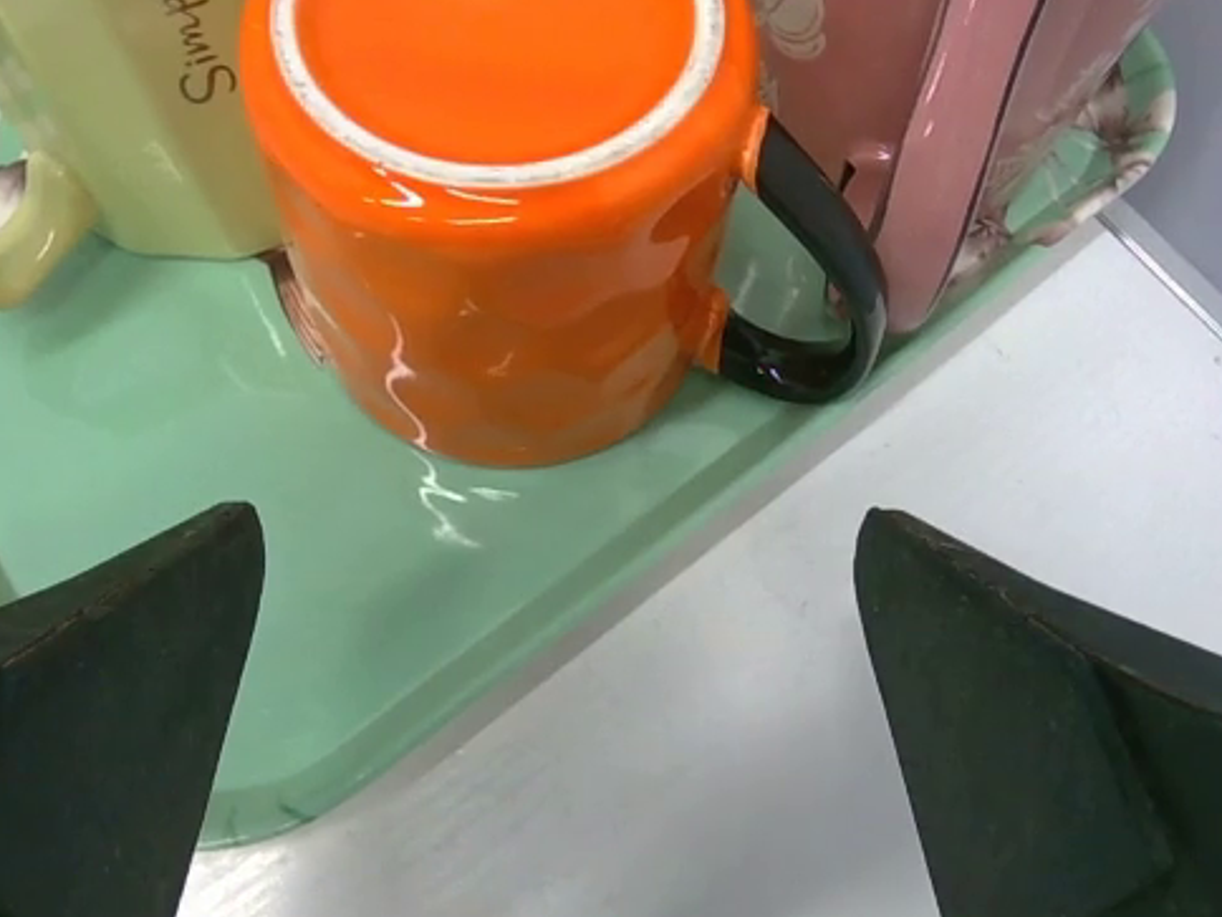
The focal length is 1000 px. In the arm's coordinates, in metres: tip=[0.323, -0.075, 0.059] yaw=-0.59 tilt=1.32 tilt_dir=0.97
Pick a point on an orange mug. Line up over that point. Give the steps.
Orange mug: pixel (508, 117)
Where the gripper would land: (556, 617)
Gap right in the image ≈ -0.009 m
Gap up in the image ≈ 0.054 m
Image right, in the arm's axes = (cos(yaw), sin(yaw)) = (cos(-0.59), sin(-0.59)) = (0.831, -0.556)
Image up, in the arm's axes = (-sin(yaw), cos(yaw)) = (0.556, 0.831)
Move = gap right · image right + gap up · image up = -0.009 · (0.831, -0.556) + 0.054 · (0.556, 0.831) = (0.023, 0.050) m
Target = tip + move = (0.323, -0.075) + (0.023, 0.050) = (0.346, -0.025) m
Length of the move = √(0.023² + 0.050²) = 0.055 m
Lined up before the move (within 0.02 m)? 0.055 ≥ 0.02, so no
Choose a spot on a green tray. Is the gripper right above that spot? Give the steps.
Green tray: pixel (31, 440)
Where the gripper would land: (556, 617)
Gap right in the image ≈ -0.114 m
Gap up in the image ≈ 0.037 m
Image right, in the arm's axes = (cos(yaw), sin(yaw)) = (cos(-0.59), sin(-0.59)) = (0.831, -0.556)
Image up, in the arm's axes = (-sin(yaw), cos(yaw)) = (0.556, 0.831)
Move = gap right · image right + gap up · image up = -0.114 · (0.831, -0.556) + 0.037 · (0.556, 0.831) = (-0.074, 0.094) m
Target = tip + move = (0.323, -0.075) + (-0.074, 0.094) = (0.249, 0.019) m
Length of the move = √((-0.074)² + 0.094²) = 0.120 m
Lined up (within 0.02 m)? 0.120 ≥ 0.02, so no
